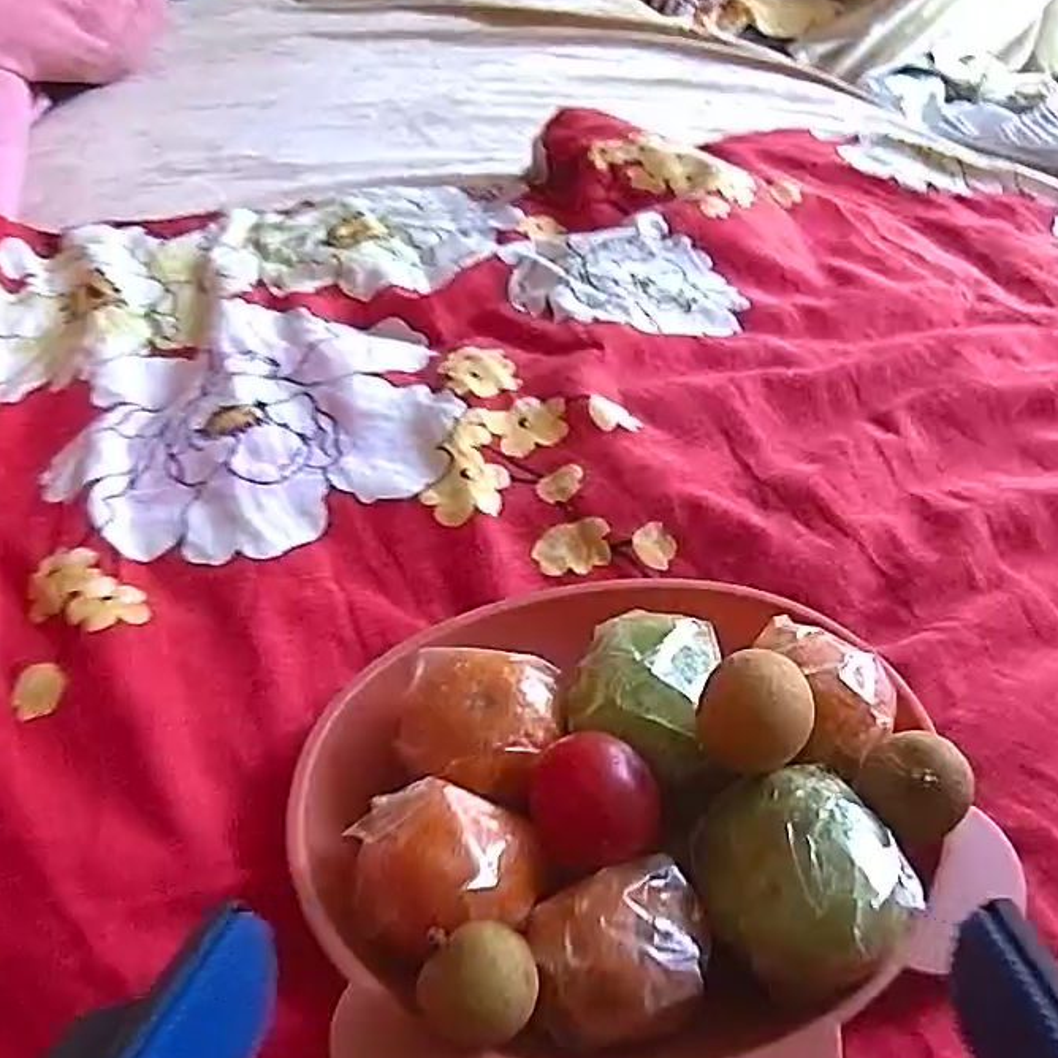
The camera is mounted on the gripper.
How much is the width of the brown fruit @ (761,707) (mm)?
About 27 mm

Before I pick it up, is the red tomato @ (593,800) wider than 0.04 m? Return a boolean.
False

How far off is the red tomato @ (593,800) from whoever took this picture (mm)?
About 205 mm

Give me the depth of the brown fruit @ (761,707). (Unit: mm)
About 206 mm

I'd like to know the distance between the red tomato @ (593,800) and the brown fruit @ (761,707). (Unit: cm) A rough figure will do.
About 4 cm

